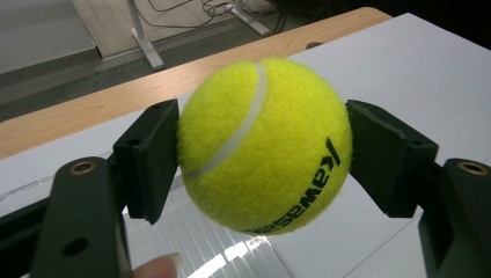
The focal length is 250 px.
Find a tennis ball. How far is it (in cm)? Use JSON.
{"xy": [264, 130], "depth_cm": 7.8}
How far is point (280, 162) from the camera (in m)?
0.08
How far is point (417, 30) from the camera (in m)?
0.52
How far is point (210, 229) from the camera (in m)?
0.23
